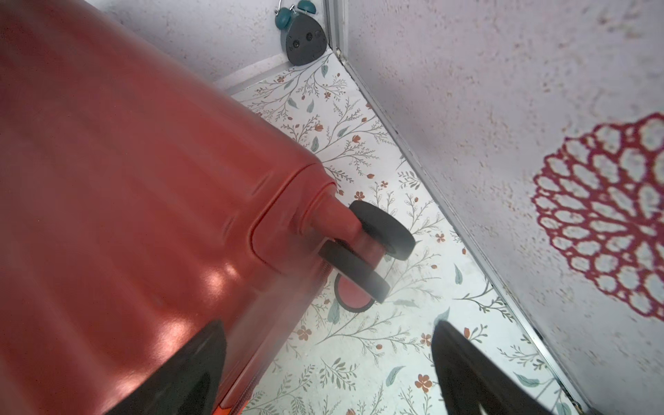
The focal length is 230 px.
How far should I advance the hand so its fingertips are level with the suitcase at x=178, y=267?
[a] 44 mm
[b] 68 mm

[a] 44 mm

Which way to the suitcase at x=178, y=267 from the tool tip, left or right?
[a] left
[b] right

[a] left

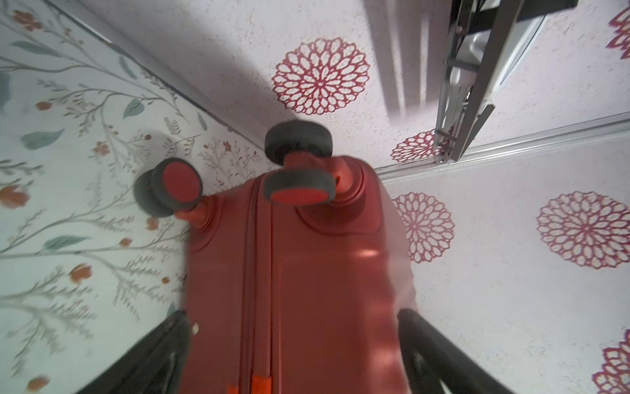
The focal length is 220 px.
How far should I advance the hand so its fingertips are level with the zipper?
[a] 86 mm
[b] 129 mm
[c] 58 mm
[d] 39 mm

[d] 39 mm

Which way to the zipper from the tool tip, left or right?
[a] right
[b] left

[b] left

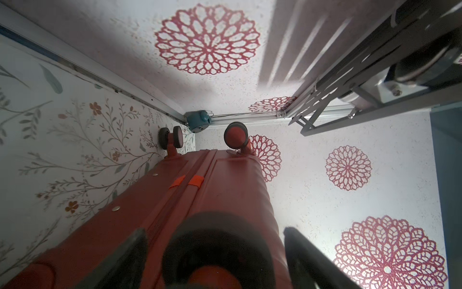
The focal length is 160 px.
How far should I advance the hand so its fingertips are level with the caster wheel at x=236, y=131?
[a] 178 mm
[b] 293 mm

[b] 293 mm

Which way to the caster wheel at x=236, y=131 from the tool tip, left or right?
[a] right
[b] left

[a] right

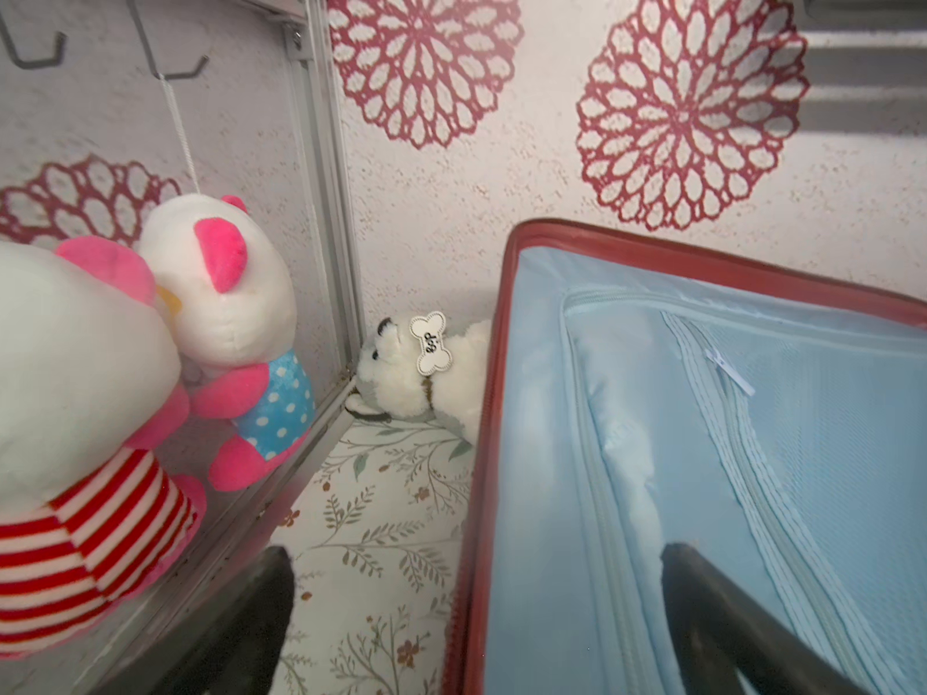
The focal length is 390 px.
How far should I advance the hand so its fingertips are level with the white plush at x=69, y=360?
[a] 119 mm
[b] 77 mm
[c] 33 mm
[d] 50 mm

[b] 77 mm

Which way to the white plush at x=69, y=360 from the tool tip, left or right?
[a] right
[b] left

[b] left

